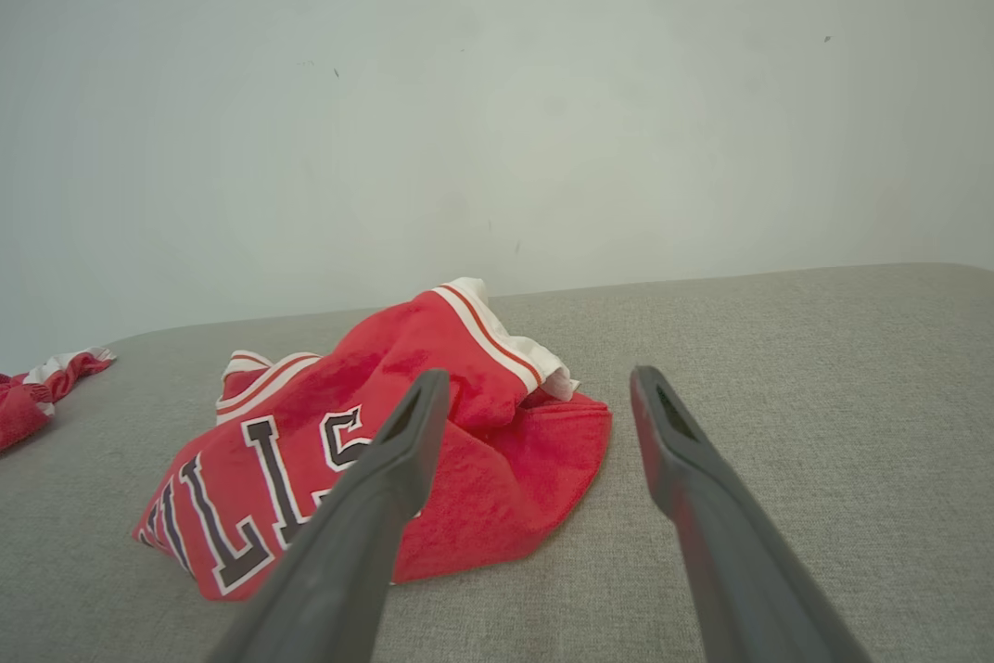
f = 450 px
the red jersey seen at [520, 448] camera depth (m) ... 0.228
